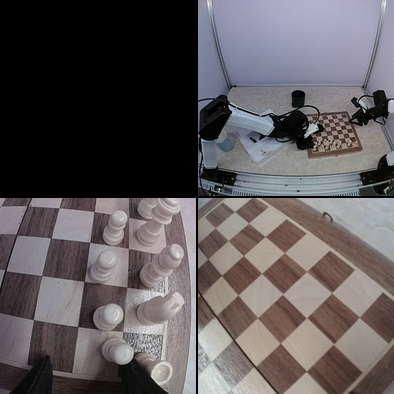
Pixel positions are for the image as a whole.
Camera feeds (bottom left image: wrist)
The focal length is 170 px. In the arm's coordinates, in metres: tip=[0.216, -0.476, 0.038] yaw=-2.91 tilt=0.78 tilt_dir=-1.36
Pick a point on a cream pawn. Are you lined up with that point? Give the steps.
Cream pawn: at (117, 351)
Spot straight below the gripper: (86, 362)
Error right in the image ≈ 0.016 m
Error up in the image ≈ 0.010 m
Image right, in the arm's axes = (cos(yaw), sin(yaw)) = (cos(-2.91), sin(-2.91)) = (-0.973, -0.230)
Image up, in the arm's axes = (-sin(yaw), cos(yaw)) = (0.230, -0.973)
Move = error right × image right + error up × image up = 0.016 × (-0.973, -0.230) + 0.010 × (0.230, -0.973) = (-0.013, -0.013) m
New position = tip + move = (0.216, -0.476) + (-0.013, -0.013) = (0.203, -0.489) m
Length of the move = √((-0.013)² + (-0.013)²) = 0.018 m
Lined up (within 0.02 m)? 0.018 < 0.02, so yes
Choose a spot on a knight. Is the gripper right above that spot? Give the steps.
Knight: at (159, 308)
Spot straight below the gripper: (86, 362)
Error right in the image ≈ 0.037 m
Error up in the image ≈ 0.029 m
Image right, in the arm's axes = (cos(yaw), sin(yaw)) = (cos(-2.91), sin(-2.91)) = (-0.973, -0.230)
Image up, in the arm's axes = (-sin(yaw), cos(yaw)) = (0.230, -0.973)
Move = error right × image right + error up × image up = 0.037 × (-0.973, -0.230) + 0.029 × (0.230, -0.973) = (-0.029, -0.037) m
New position = tip + move = (0.216, -0.476) + (-0.029, -0.037) = (0.187, -0.513) m
Length of the move = √((-0.029)² + (-0.037)²) = 0.047 m
Lined up (within 0.02 m)? 0.047 ≥ 0.02, so no
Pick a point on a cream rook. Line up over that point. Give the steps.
Cream rook: at (155, 370)
Spot straight below the gripper: (86, 362)
Error right in the image ≈ 0.034 m
Error up in the image ≈ -0.003 m
Image right, in the arm's axes = (cos(yaw), sin(yaw)) = (cos(-2.91), sin(-2.91)) = (-0.973, -0.230)
Image up, in the arm's axes = (-sin(yaw), cos(yaw)) = (0.230, -0.973)
Move = error right × image right + error up × image up = 0.034 × (-0.973, -0.230) + (-0.003) × (0.230, -0.973) = (-0.034, -0.005) m
New position = tip + move = (0.216, -0.476) + (-0.034, -0.005) = (0.182, -0.481) m
Length of the move = √((-0.034)² + (-0.005)²) = 0.034 m
Lined up before the move (within 0.02 m)? 0.034 ≥ 0.02, so no
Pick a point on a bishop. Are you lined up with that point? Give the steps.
Bishop: at (161, 265)
Spot straight below the gripper: (86, 362)
Error right in the image ≈ 0.044 m
Error up in the image ≈ 0.053 m
Image right, in the arm's axes = (cos(yaw), sin(yaw)) = (cos(-2.91), sin(-2.91)) = (-0.973, -0.230)
Image up, in the arm's axes = (-sin(yaw), cos(yaw)) = (0.230, -0.973)
Move = error right × image right + error up × image up = 0.044 × (-0.973, -0.230) + 0.053 × (0.230, -0.973) = (-0.031, -0.062) m
New position = tip + move = (0.216, -0.476) + (-0.031, -0.062) = (0.185, -0.538) m
Length of the move = √((-0.031)² + (-0.062)²) = 0.069 m
Lined up (within 0.02 m)? 0.069 ≥ 0.02, so no
